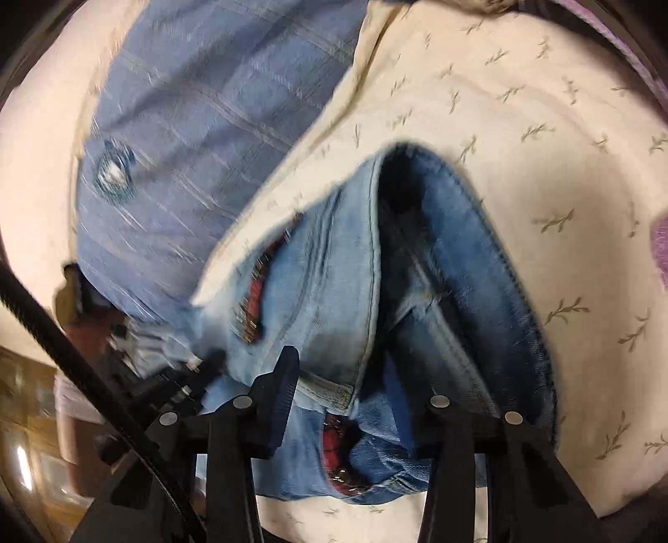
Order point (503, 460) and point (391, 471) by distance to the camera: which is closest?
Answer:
point (503, 460)
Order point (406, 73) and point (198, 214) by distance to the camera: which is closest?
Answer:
point (406, 73)
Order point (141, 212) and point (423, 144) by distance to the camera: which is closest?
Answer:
point (423, 144)
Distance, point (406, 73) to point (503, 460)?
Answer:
26.5 cm
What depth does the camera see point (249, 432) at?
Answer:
6.4 cm
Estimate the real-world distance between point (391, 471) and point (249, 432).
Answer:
8.5 cm
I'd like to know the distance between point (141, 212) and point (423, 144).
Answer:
49.0 cm
